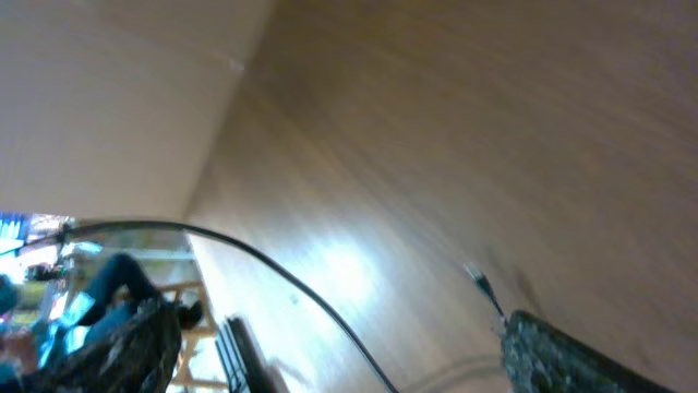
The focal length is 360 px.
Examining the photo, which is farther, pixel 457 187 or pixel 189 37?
pixel 189 37

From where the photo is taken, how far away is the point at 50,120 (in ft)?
2.027

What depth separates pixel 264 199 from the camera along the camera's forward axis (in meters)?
0.587

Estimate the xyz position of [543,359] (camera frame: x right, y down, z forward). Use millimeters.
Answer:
(43, 36, 77)

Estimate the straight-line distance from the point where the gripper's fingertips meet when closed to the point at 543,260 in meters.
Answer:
0.242

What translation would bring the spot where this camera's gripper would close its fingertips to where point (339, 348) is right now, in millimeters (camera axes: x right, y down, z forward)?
(-7, 146, 322)

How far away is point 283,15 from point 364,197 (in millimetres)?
413

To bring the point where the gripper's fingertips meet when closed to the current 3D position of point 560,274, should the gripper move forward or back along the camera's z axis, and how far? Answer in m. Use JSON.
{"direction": "forward", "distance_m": 0.174}

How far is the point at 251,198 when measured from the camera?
24.29 inches

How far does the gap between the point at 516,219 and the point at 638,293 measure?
93 mm

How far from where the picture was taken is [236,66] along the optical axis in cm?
71.7

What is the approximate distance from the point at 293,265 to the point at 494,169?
0.303m

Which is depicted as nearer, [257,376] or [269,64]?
[257,376]

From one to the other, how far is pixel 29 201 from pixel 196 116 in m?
0.349

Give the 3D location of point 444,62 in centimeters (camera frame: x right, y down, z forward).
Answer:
(10.5, -14.0, 37.4)

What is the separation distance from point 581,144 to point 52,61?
2.464 feet

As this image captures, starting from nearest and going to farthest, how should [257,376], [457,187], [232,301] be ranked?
[457,187] → [257,376] → [232,301]

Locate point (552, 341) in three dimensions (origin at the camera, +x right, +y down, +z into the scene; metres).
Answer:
(0.044, 0.031, 0.075)

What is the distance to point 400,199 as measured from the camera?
1.271 ft

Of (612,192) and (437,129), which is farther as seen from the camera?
(437,129)

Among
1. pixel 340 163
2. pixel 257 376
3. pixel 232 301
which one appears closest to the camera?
pixel 340 163

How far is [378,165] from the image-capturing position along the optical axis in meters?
0.417

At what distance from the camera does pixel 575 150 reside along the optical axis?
0.275 metres

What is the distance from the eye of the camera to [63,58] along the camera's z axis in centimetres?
57.8

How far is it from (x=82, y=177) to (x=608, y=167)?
83.6 centimetres

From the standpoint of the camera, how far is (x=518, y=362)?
0.287 ft

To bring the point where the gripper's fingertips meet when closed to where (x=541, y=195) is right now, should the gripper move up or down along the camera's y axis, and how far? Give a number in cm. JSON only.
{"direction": "up", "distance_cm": 3.4}
